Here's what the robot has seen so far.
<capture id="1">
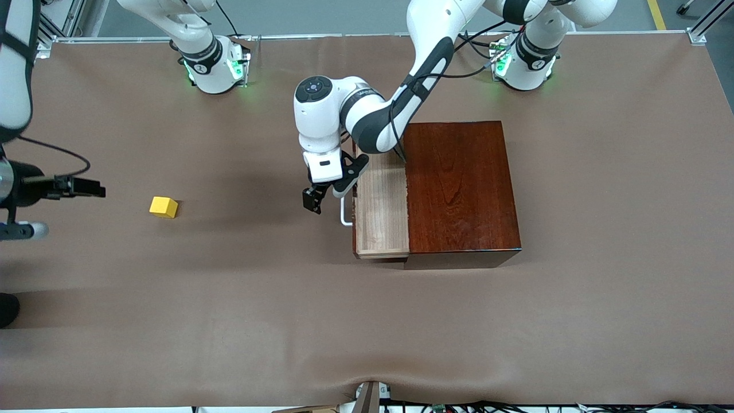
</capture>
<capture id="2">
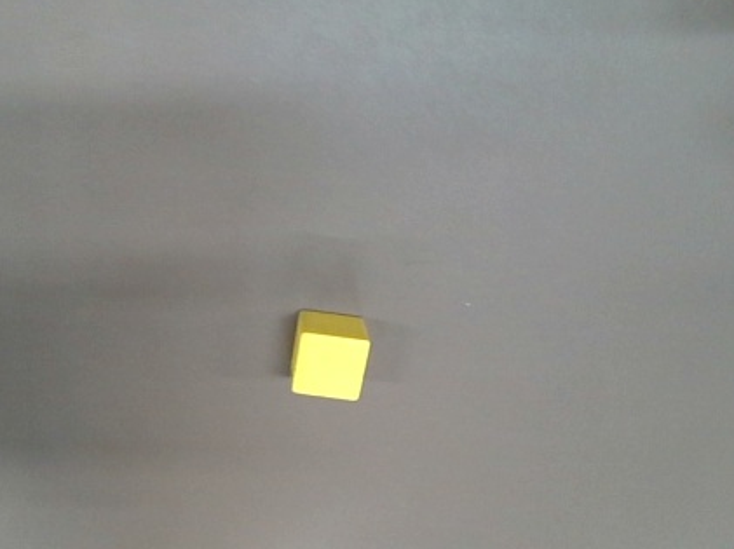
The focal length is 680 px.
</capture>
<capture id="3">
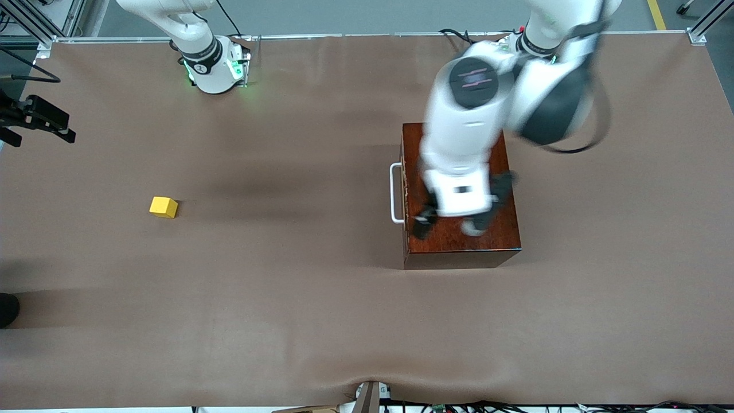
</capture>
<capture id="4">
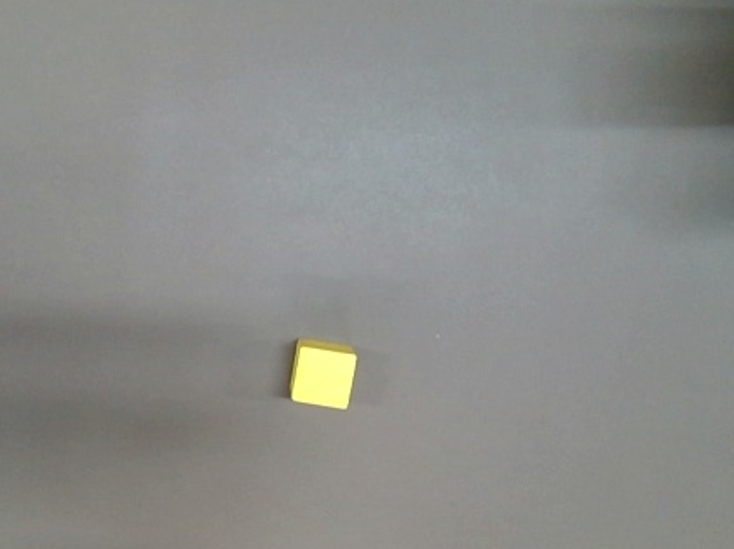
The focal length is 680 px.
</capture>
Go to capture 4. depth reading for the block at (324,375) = 586 millimeters.
